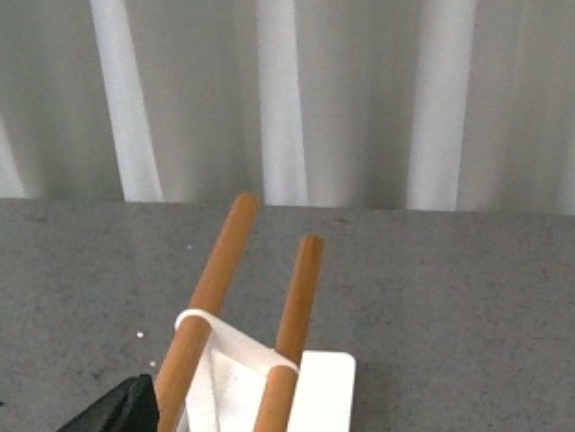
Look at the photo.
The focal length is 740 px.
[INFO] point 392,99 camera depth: 67.9 cm
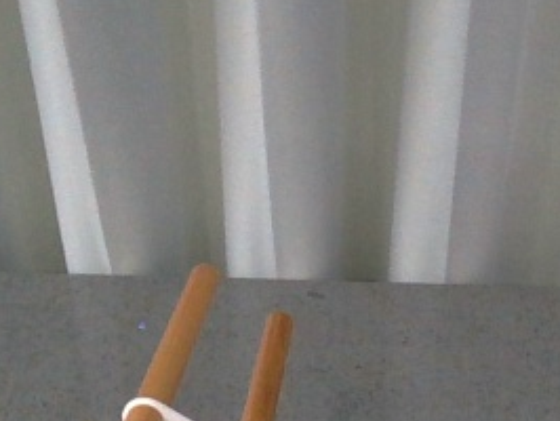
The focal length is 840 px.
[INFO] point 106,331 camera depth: 65.1 cm
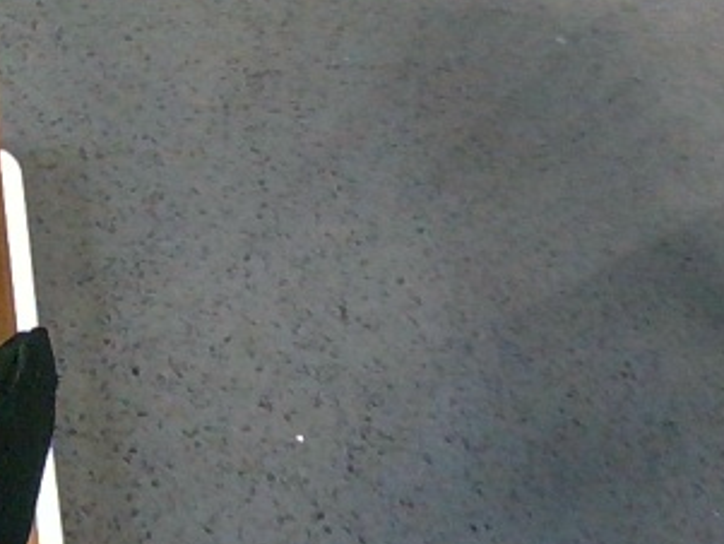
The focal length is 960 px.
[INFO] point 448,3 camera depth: 44.8 cm
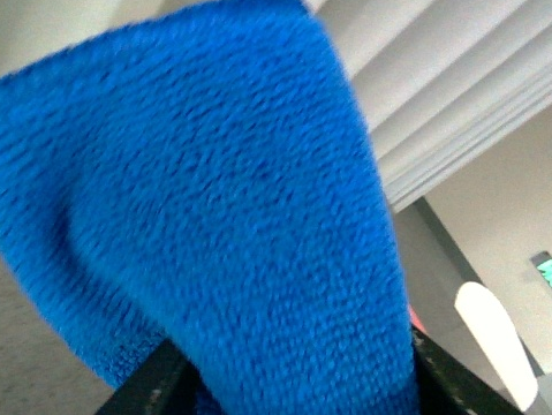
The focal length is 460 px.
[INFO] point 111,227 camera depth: 7.9 cm
